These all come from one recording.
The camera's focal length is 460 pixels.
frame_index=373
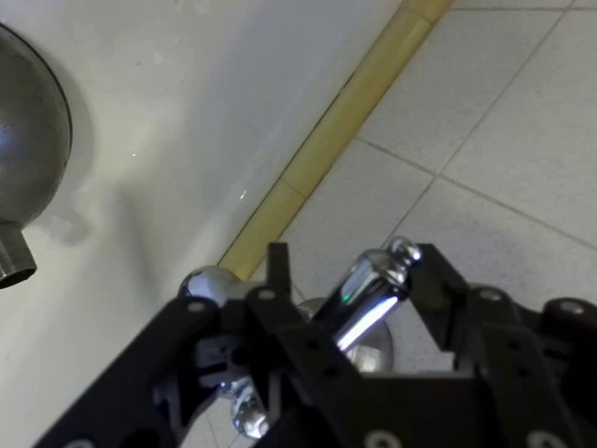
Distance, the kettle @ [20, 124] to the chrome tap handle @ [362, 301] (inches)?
About 11.2 in.
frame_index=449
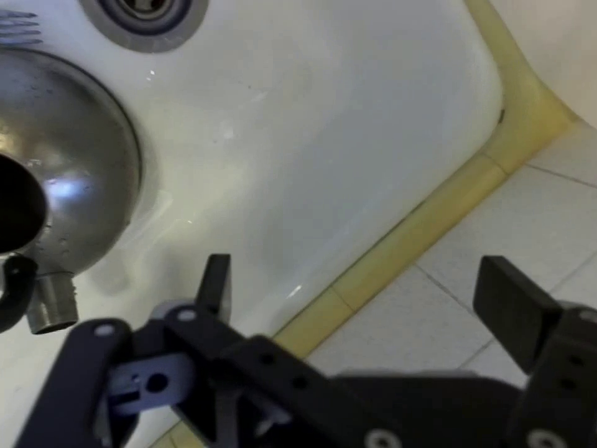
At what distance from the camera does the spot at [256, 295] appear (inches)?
About 15.0 in.
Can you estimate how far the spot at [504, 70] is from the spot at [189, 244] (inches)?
About 12.5 in.
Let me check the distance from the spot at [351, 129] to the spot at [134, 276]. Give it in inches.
About 10.4 in.
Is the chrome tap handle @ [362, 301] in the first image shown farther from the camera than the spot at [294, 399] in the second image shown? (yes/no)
Yes.
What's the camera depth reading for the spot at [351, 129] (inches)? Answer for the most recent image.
About 17.3 in.
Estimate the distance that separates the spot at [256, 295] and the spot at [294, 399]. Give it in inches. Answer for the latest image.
About 11.9 in.
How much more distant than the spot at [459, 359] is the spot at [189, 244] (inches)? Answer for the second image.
About 7.6 in.
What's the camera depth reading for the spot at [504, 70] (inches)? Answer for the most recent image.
About 13.1 in.
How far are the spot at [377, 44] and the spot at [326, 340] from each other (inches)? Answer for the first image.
About 11.6 in.
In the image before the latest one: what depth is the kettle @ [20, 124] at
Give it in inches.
About 12.2 in.
